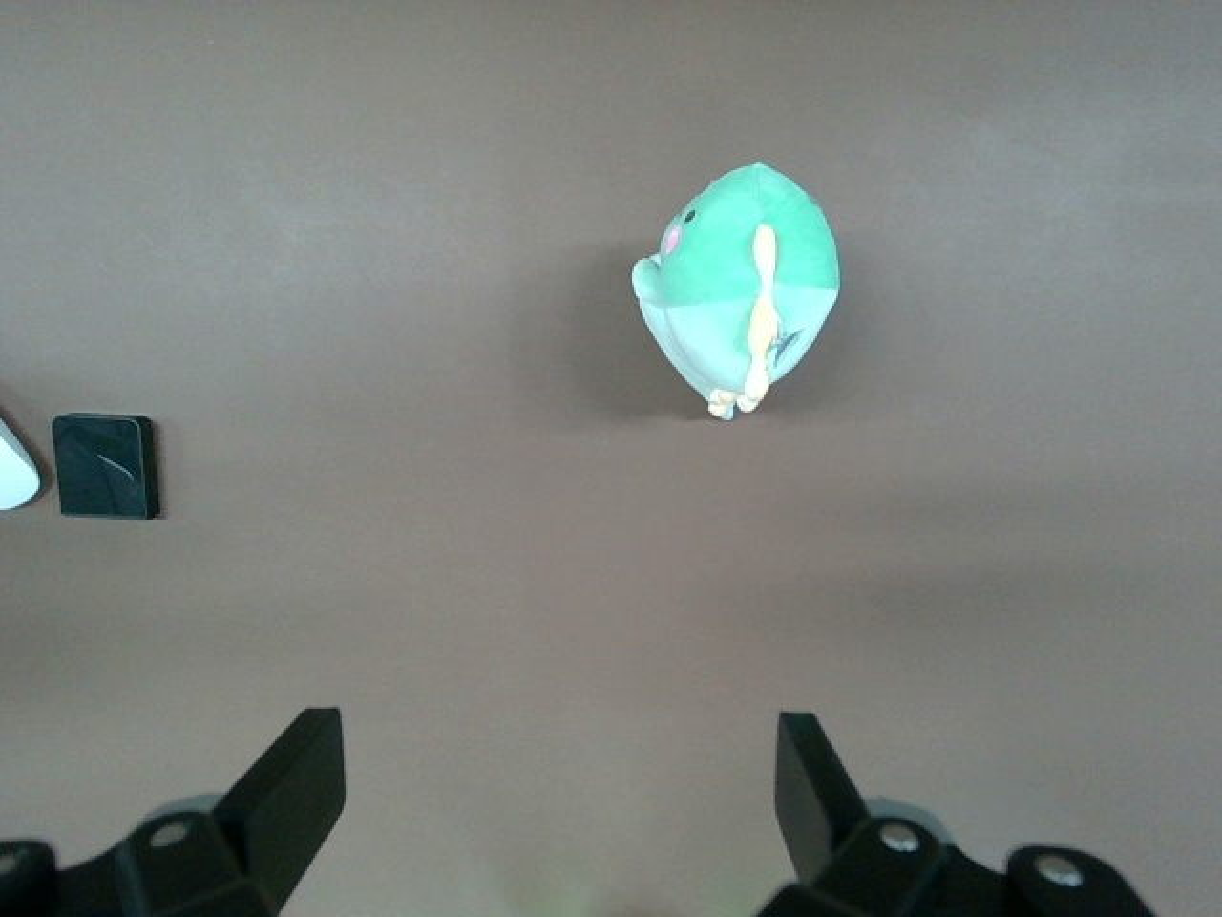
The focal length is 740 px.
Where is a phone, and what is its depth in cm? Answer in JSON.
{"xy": [105, 467], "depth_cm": 58.9}
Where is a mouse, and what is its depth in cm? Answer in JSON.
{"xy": [14, 467], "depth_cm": 59.0}
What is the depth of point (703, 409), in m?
0.59
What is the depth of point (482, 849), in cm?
66.1
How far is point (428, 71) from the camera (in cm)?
54.5
